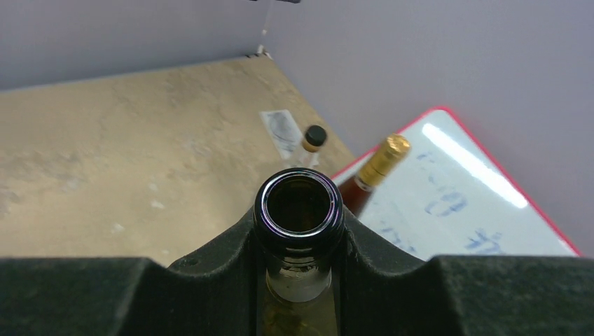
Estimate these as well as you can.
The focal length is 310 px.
* **depth of the spot at (360, 146):** 0.74 metres
* **depth reading for the spot at (517, 36):** 0.44 metres
* **3D distance between the spot at (360, 146) and the spot at (517, 36):** 0.37 metres
* **point-to-point distance the spot at (355, 55)–the spot at (299, 61):** 0.19 metres
